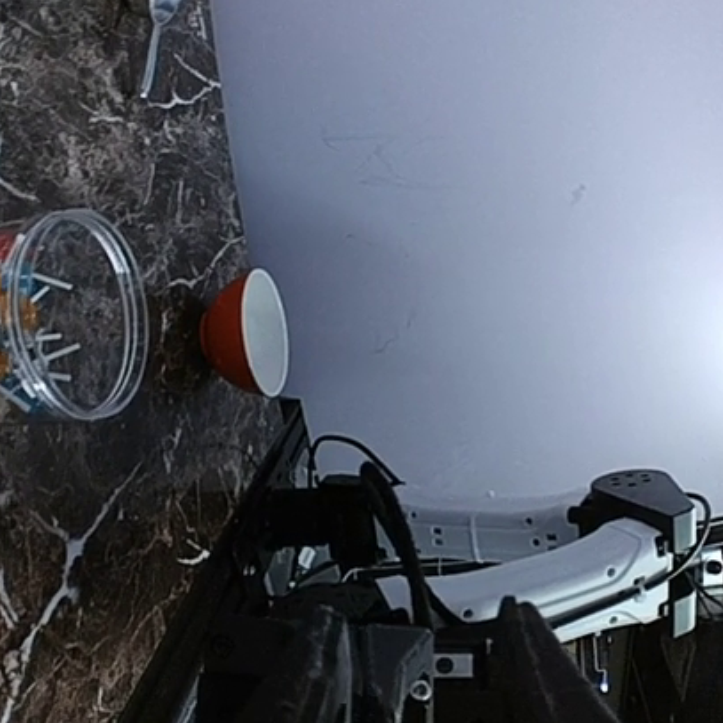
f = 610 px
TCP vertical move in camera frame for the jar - Up.
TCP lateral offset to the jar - Left by 14.0 cm.
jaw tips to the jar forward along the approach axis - 9.8 cm.
